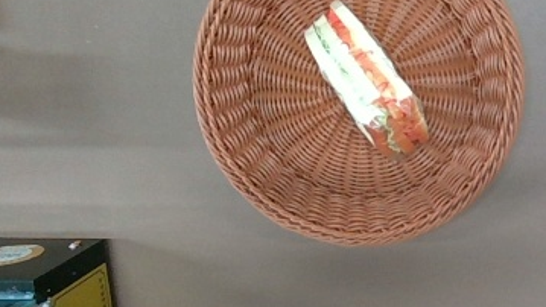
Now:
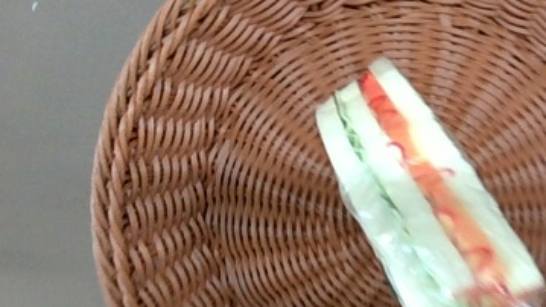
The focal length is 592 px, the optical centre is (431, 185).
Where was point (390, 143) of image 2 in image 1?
[342, 43]
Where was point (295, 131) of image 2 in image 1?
[295, 46]
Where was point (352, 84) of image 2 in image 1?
[322, 16]
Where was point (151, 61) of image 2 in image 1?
[216, 15]
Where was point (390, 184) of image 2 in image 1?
[343, 63]
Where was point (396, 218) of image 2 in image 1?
[347, 78]
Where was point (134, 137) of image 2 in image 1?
[211, 56]
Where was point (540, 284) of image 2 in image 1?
[412, 96]
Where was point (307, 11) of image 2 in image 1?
out of view
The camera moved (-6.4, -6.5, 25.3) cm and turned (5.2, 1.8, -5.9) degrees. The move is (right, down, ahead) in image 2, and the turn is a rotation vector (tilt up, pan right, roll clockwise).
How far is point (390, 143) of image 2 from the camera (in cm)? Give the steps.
In image 1: (342, 43)
Lens distortion: small
Corrected for the turn = (342, 43) rotated by (-5.2, -1.8, 5.9) degrees = (337, 89)
Disparity in y = 89 - 143 = -54 px
Pixels from centre = 89 - 185 = -96 px
Depth = (focal length * move down - pixels from centre * move ahead) / disparity = (592 * (-6.5) - (-96) * 25.3) / (-54) = (-3848 - (-2428.8)) / (-54) = -1419.2 / (-54) = 26.3 cm
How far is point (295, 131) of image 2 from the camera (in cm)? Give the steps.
In image 1: (295, 46)
Lens distortion: small
Corrected for the turn = (295, 46) rotated by (-5.2, -1.8, 5.9) degrees = (290, 87)
Disparity in y = 87 - 131 = -44 px
Pixels from centre = 87 - 185 = -98 px
Depth = (focal length * move down - pixels from centre * move ahead) / disparity = (592 * (-6.5) - (-98) * 25.3) / (-44) = (-3848 - (-2479.4)) / (-44) = -1368.6 / (-44) = 31.1 cm
